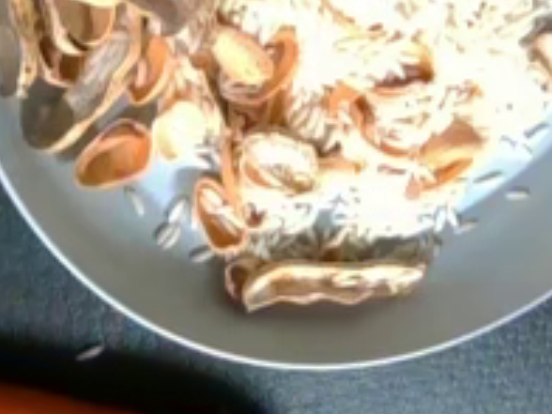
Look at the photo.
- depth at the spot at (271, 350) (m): 0.219
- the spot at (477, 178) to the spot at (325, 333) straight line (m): 0.055
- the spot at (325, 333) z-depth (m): 0.227
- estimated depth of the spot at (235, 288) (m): 0.220
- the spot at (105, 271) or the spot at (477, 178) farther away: spot at (477, 178)
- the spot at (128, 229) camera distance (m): 0.206
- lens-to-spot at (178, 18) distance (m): 0.172
